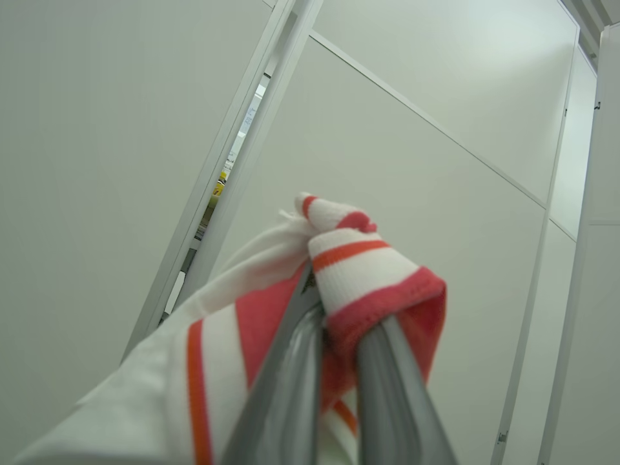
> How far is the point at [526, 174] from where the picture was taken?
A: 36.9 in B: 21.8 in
A
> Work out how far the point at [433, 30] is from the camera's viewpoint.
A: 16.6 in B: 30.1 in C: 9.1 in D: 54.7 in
B
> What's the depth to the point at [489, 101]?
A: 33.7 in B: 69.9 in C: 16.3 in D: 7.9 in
A
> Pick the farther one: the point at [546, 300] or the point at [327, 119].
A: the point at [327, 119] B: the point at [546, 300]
B
